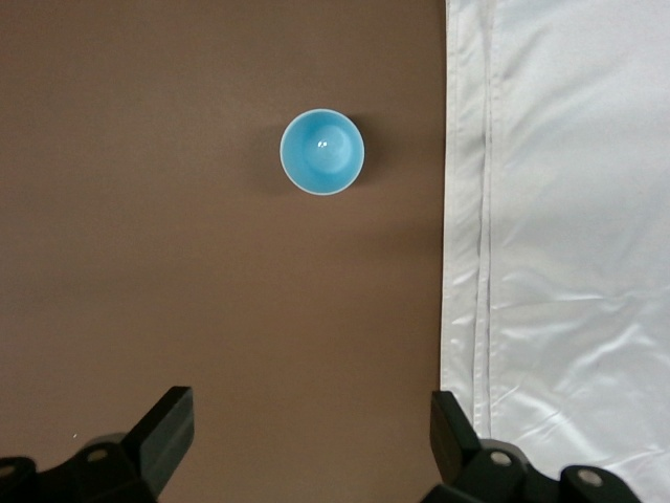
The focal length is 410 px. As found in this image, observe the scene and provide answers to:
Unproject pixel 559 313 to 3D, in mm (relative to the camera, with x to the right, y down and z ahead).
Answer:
(265, 69, 483)

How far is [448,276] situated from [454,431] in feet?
1.205

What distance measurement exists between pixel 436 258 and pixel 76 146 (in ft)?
1.404

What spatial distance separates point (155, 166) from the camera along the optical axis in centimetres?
45.6

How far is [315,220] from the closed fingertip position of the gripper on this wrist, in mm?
319

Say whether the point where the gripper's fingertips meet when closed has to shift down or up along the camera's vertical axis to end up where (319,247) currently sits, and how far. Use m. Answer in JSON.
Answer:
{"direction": "up", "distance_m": 0.072}

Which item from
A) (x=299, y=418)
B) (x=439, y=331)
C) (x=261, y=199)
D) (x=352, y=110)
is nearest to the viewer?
(x=352, y=110)

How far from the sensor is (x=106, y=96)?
43.8 cm

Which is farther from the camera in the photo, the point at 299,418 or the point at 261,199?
the point at 299,418

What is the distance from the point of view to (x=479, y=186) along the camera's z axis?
446 mm

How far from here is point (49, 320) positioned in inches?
20.35

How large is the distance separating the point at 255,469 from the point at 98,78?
531 millimetres

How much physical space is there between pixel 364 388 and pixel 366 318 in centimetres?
9.9

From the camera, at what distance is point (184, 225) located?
0.474 meters

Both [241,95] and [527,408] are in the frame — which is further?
[527,408]

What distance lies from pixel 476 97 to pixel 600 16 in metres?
0.137

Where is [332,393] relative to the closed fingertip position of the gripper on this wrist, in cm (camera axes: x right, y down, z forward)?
(0.3, 11.7, 36.4)

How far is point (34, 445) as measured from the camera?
575 mm

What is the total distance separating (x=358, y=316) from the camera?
49.6 cm

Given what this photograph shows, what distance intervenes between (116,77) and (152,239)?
0.591 feet

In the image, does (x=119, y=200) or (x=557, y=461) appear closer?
(x=119, y=200)

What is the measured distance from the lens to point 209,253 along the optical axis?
48.2 cm

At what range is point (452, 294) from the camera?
0.481 m

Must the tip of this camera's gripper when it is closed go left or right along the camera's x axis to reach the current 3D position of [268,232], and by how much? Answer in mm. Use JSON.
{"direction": "left", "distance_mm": 71}

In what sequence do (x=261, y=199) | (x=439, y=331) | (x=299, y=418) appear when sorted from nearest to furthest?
(x=261, y=199) < (x=439, y=331) < (x=299, y=418)

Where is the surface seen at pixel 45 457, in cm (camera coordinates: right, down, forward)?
(-42.1, 29.0, 58.0)

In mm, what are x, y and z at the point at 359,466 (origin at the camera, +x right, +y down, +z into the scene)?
(30, 292, 560)
